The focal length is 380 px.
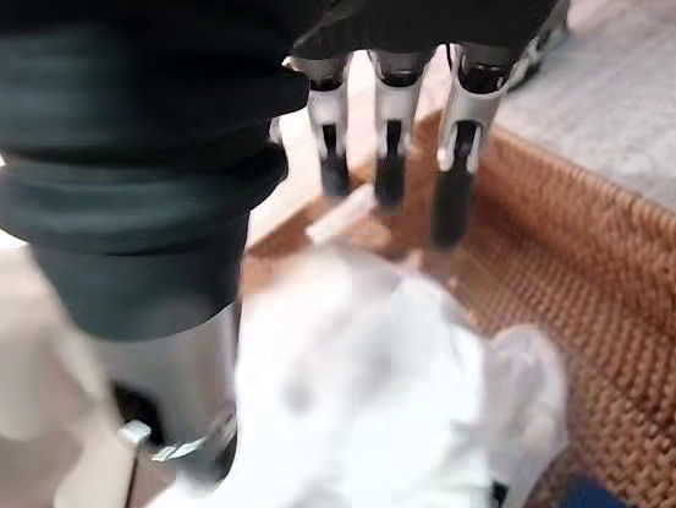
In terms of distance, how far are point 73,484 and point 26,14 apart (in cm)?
27.5

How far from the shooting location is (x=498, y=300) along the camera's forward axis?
0.350 metres

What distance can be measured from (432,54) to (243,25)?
0.265 ft

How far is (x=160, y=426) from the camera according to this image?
0.075 metres

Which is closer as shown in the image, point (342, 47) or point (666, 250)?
point (342, 47)

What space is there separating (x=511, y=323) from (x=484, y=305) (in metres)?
0.031

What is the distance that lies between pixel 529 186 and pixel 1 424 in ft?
1.285

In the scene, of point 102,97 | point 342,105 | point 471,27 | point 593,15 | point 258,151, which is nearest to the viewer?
point 102,97

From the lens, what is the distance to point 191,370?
0.074 m

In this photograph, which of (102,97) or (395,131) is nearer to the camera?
(102,97)

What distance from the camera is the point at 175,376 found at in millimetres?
73

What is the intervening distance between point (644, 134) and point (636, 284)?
501 mm

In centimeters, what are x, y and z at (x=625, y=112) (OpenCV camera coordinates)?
(48.7, -23.9, 67.2)

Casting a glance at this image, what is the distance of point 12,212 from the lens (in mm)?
53

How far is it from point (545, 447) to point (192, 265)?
237 millimetres

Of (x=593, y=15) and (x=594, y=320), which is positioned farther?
(x=593, y=15)

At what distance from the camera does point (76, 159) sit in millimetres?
51

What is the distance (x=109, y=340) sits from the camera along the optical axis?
67 mm

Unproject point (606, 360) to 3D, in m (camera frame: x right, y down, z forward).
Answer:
(0.192, 0.076, 0.274)

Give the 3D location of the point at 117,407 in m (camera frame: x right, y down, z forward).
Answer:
(-0.042, 0.030, 0.073)

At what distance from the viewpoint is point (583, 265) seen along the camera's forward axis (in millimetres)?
305

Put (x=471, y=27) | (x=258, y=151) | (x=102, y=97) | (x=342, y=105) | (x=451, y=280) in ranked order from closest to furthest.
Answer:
(x=102, y=97) < (x=258, y=151) < (x=471, y=27) < (x=342, y=105) < (x=451, y=280)

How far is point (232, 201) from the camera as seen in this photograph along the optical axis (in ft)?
0.204
